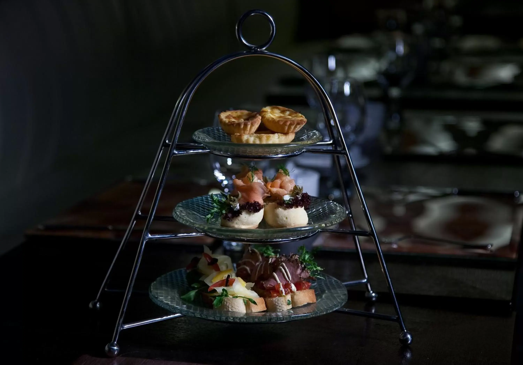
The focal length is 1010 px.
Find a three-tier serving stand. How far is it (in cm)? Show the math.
Pixel: (196, 148)
Edges: (134, 213), (353, 166)
Size in pixels = √((353 − 134)² + (213 − 166)²) = 224 px
Physical size ≈ 26.4 cm
Distance = focal length × physical size / size in pixels = 1010 × 26.4 / 224 = 119.0 cm
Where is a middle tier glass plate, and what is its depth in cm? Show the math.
Pixel: (263, 230)
Edges: (174, 216), (340, 221)
Size in pixels = √((340 − 174)² + (221 − 216)²) = 166 px
Physical size ≈ 19.5 cm
Distance = focal length × physical size / size in pixels = 1010 × 19.5 / 166 = 118.6 cm
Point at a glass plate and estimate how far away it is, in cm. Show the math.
Pixel: (180, 286)
Edges: (149, 295), (343, 303)
Size in pixels = √((343 − 149)² + (303 − 295)²) = 194 px
Physical size ≈ 23.0 cm
Distance = focal length × physical size / size in pixels = 1010 × 23.0 / 194 = 119.7 cm
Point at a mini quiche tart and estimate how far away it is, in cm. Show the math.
Pixel: (263, 138)
Edges: (230, 138), (294, 137)
Size in pixels = √((294 − 230)² + (138 − 137)²) = 64 px
Physical size ≈ 7.4 cm
Distance = focal length × physical size / size in pixels = 1010 × 7.4 / 64 = 116.8 cm
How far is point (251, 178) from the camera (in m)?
1.198
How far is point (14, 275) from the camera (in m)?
1.424
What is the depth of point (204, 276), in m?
1.228
